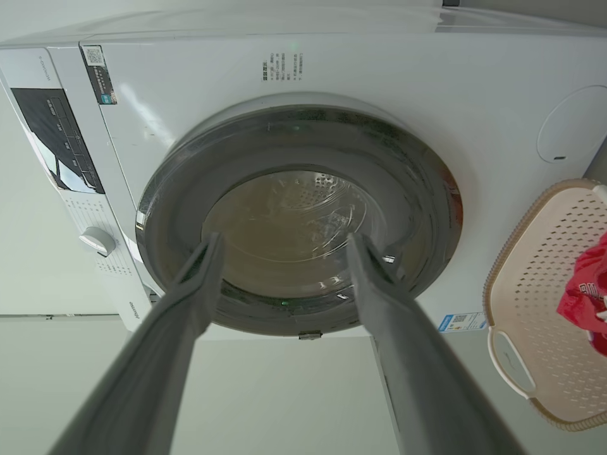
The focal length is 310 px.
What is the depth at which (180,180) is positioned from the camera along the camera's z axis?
0.38 meters

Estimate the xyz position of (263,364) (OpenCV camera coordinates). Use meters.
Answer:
(-0.181, 0.613, 1.397)

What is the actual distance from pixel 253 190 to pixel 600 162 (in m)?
0.55

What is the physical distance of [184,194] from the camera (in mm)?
396

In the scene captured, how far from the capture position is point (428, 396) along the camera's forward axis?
0.206ft

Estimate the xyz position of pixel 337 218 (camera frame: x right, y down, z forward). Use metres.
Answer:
(0.060, -0.016, 0.567)

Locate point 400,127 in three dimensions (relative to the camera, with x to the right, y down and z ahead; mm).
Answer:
(108, -113, 359)

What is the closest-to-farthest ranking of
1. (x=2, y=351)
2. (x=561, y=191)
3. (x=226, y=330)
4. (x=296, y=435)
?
(x=561, y=191), (x=226, y=330), (x=296, y=435), (x=2, y=351)

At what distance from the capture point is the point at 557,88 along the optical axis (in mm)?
410

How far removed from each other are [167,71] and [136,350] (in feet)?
1.22

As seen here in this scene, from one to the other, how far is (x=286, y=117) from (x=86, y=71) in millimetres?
244

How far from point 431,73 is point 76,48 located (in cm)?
41.2

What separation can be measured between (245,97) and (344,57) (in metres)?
0.12

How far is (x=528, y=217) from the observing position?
469 millimetres

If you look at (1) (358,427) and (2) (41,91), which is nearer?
(2) (41,91)

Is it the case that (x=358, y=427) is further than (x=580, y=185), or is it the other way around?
(x=358, y=427)

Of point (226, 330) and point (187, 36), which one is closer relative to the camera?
point (187, 36)

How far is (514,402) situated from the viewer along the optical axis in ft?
2.37

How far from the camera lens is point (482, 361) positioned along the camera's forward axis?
2.725ft

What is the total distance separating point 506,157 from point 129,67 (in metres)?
0.52

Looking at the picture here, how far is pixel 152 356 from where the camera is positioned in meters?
0.07

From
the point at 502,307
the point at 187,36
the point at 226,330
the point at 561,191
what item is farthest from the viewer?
the point at 226,330

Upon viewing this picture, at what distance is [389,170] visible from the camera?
40.4 centimetres
